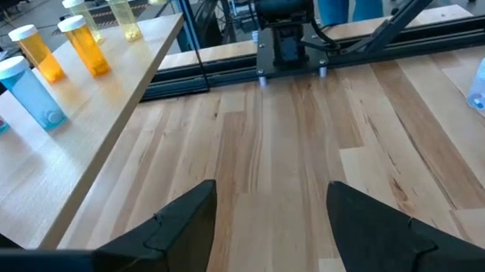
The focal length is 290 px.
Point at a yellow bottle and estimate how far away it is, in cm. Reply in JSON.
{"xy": [72, 26], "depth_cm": 29.5}
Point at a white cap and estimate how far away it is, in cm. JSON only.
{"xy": [14, 65], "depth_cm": 22.7}
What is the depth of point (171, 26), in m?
0.410
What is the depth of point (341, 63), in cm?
50.9
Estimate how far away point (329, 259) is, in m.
0.271
